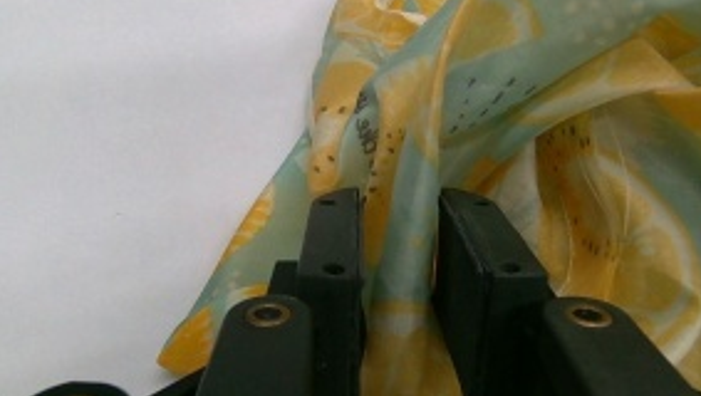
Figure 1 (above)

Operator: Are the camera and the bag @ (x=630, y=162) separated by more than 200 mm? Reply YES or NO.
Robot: NO
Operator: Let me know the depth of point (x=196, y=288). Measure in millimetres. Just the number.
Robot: 127
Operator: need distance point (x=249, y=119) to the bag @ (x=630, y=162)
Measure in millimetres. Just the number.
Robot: 100
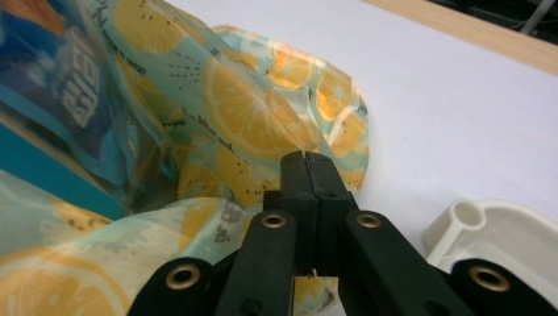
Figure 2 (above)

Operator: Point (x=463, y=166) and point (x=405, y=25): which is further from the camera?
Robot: point (x=405, y=25)
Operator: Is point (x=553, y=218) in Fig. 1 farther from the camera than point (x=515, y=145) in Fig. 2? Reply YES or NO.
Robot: NO
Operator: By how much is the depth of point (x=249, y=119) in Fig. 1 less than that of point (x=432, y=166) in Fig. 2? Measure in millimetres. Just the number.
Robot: 44
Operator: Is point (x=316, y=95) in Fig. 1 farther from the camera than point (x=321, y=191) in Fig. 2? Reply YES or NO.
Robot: YES
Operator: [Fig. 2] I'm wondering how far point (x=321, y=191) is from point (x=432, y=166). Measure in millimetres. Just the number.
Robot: 154
